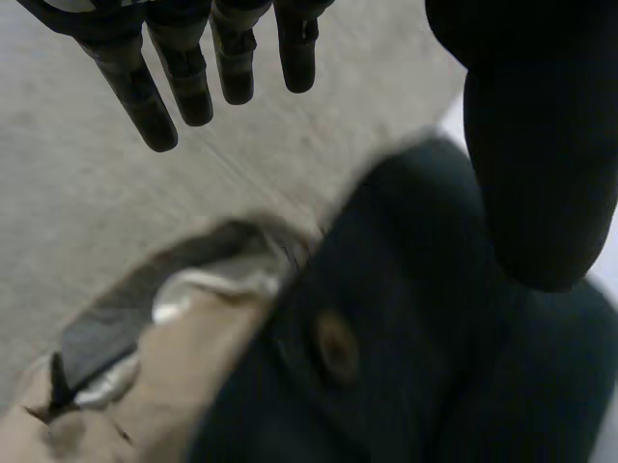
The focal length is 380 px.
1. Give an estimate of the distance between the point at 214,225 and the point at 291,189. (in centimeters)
The distance is about 11.9 centimeters.
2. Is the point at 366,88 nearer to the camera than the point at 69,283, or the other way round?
That would be the point at 69,283.
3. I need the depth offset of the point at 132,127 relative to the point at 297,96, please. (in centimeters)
About -9.4 centimeters.
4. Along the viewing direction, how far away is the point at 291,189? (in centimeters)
I'd say 53.7 centimeters.
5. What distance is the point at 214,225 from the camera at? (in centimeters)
Somewhere near 49.0 centimeters.
